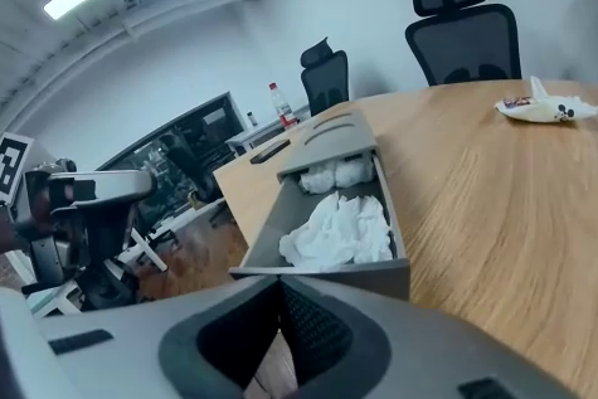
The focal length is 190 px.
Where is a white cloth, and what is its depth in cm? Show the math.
Pixel: (320, 179)
Endpoints: (300, 184), (373, 165)
Apparent size = √((373 − 300)² + (184 − 165)²) = 75 px
True size ≈ 8.3 cm
Depth = focal length × true size ÷ apparent size = 190 × 8.3 ÷ 75 = 21.0 cm
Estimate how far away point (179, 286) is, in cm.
142.4
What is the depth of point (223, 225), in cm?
203.6
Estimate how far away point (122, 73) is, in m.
1.87
